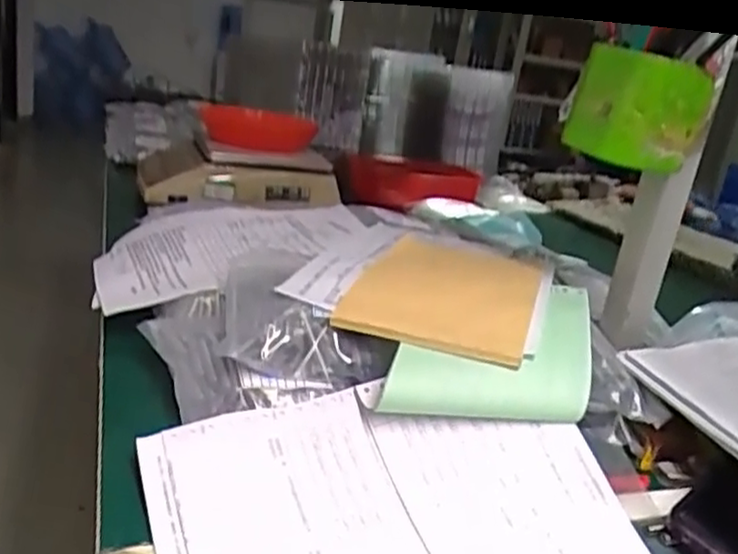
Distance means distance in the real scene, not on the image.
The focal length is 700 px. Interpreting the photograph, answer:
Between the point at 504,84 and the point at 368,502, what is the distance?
148.2 cm

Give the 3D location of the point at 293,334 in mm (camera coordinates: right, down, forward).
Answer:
(-58, 44, 537)

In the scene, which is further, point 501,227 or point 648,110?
point 501,227

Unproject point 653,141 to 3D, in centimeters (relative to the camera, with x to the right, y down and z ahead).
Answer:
(22.5, -10.7, 55.3)

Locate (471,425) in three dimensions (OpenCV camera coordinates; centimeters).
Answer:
(7.4, 10.7, 50.4)

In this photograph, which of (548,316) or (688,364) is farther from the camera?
(688,364)

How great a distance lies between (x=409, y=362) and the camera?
1.669 feet

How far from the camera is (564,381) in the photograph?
50.9 centimetres

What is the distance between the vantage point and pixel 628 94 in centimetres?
53.7

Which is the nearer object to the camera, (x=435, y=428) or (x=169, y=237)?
(x=435, y=428)

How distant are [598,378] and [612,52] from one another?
25.8cm

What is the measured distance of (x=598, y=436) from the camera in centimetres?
58.4

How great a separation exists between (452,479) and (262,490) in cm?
12.7

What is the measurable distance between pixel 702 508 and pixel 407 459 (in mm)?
218

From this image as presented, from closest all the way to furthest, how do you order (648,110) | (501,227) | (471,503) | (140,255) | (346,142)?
1. (471,503)
2. (648,110)
3. (140,255)
4. (501,227)
5. (346,142)

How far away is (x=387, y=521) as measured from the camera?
0.45 metres

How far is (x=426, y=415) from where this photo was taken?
50.0cm

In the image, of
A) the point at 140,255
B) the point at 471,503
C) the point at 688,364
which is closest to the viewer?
the point at 471,503

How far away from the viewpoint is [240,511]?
43.3 cm

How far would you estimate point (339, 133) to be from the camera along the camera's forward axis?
1.79 m

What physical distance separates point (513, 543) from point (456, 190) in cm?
135.7

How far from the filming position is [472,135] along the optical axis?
1801 mm

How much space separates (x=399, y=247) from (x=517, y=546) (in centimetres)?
32.7
